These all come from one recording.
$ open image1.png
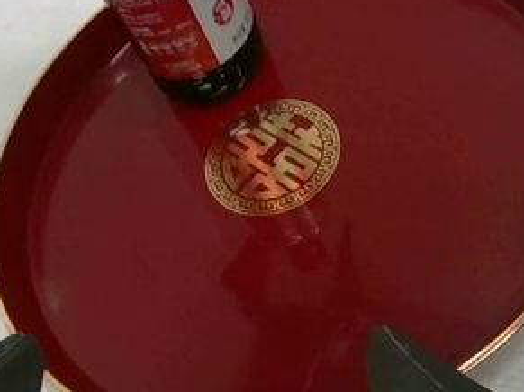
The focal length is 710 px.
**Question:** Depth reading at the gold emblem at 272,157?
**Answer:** 358 mm

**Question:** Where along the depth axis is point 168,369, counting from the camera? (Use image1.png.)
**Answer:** 310 mm

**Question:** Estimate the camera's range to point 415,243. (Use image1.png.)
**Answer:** 309 mm

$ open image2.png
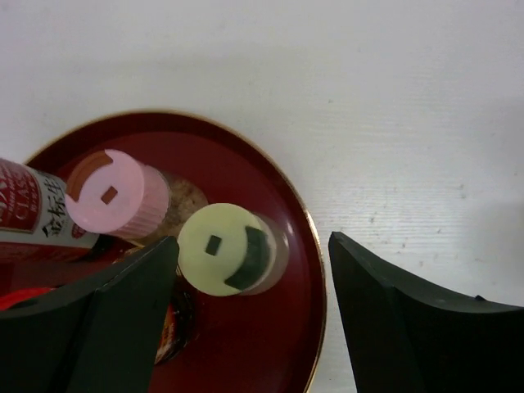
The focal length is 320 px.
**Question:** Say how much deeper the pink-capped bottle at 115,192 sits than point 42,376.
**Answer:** 110 mm

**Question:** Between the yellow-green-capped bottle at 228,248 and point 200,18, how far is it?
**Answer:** 266 mm

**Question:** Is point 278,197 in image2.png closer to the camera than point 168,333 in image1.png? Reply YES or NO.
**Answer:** YES

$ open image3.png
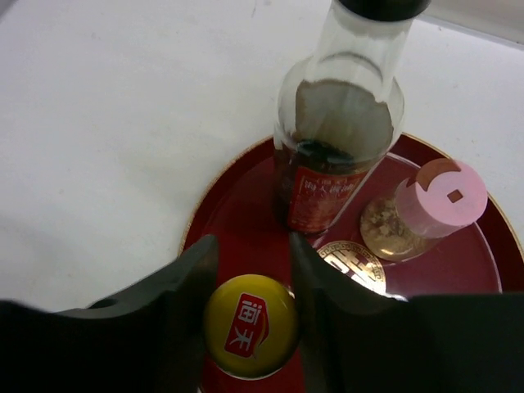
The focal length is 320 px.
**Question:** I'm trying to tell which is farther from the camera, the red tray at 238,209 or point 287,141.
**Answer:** the red tray at 238,209

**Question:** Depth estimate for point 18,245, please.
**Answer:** 308 mm

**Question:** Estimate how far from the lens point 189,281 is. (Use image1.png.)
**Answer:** 333 mm

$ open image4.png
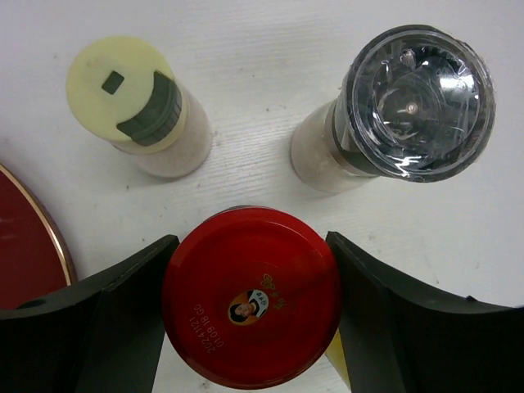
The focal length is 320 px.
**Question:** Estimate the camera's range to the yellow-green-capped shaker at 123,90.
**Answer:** 139 mm

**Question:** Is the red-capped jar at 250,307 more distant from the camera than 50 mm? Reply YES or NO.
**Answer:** YES

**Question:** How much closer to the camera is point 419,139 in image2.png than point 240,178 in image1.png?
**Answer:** 83 mm

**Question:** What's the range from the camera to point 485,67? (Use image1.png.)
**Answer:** 350 mm

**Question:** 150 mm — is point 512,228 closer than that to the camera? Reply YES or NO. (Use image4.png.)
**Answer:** NO

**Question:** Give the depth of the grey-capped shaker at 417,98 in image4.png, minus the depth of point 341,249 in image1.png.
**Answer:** -194 mm

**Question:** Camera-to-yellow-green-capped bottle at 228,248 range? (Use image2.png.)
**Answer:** 161 mm

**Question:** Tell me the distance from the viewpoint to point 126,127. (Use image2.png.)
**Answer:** 289 mm

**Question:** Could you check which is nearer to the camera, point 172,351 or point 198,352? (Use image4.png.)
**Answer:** point 198,352

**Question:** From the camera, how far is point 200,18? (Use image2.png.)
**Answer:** 321 mm

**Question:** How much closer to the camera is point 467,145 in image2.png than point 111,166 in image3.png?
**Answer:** 64 mm

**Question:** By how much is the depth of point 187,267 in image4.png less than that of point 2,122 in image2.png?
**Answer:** 214 mm

